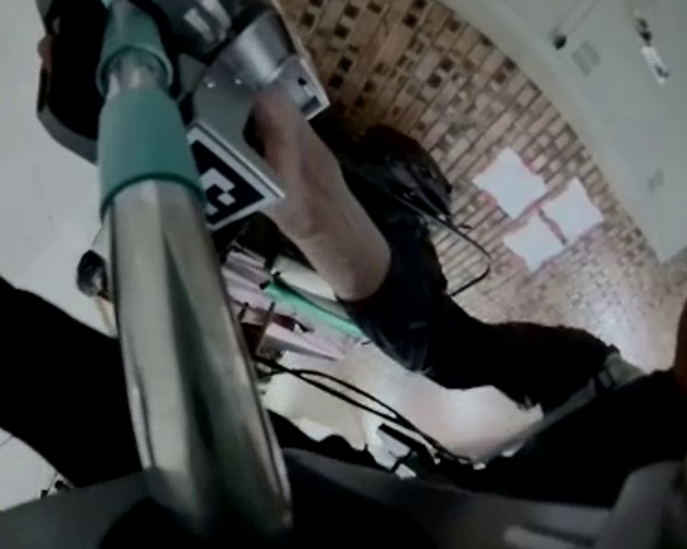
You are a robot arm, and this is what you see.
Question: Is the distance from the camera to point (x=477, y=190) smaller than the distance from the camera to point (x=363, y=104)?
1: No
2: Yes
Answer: 1

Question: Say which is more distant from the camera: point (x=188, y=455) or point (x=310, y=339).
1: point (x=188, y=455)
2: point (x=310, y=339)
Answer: 2

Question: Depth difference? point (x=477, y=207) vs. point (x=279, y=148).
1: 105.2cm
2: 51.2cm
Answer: 1

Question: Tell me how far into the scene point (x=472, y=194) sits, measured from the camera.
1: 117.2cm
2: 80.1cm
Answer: 1

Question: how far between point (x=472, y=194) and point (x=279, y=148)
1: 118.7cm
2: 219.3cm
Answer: 1

